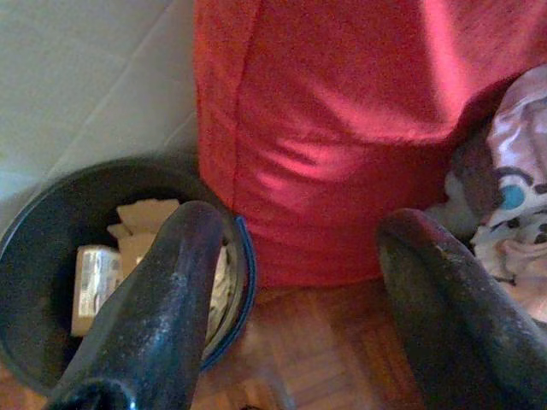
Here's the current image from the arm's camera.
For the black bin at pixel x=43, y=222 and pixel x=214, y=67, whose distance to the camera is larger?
The black bin at pixel x=43, y=222.

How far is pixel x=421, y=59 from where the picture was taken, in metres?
Approx. 0.206 metres.

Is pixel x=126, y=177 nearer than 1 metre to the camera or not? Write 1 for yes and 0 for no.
1

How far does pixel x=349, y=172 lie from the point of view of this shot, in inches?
Approx. 15.1 inches.

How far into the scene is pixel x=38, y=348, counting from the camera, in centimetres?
Approx. 43.3 centimetres.

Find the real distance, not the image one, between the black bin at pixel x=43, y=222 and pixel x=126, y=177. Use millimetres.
Approx. 124 millimetres.

